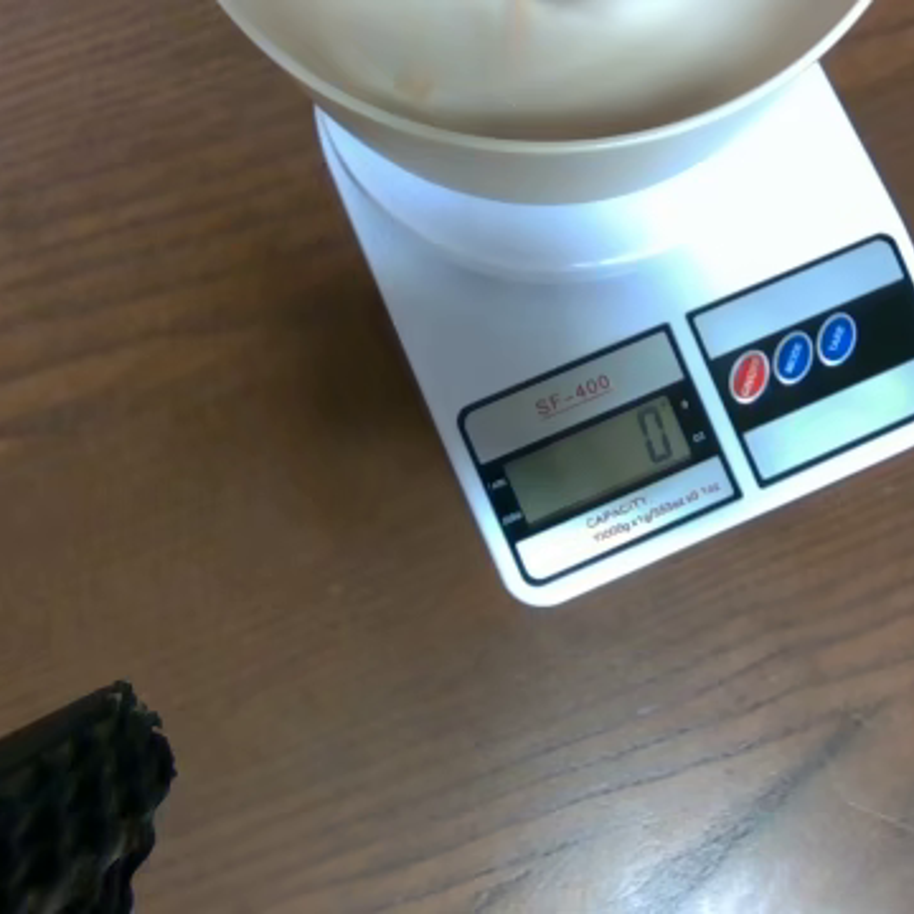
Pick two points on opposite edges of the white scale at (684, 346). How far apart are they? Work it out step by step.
Real size ≈ 15.0 cm
Edge pixels: (414, 370), (878, 174)
Apparent size = √((878 − 414)² + (370 − 174)²) = 504 px
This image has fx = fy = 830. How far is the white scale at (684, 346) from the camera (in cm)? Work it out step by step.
Depth = focal length × real size ÷ apparent size = 830 × 15.0 ÷ 504 = 24.7 cm
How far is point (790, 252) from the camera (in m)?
0.244
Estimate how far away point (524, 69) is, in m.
0.237
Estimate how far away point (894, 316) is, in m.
0.244
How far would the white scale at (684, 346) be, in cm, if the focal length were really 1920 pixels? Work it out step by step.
Depth = focal length × real size ÷ apparent size = 1920 × 15.0 ÷ 504 = 57.1 cm
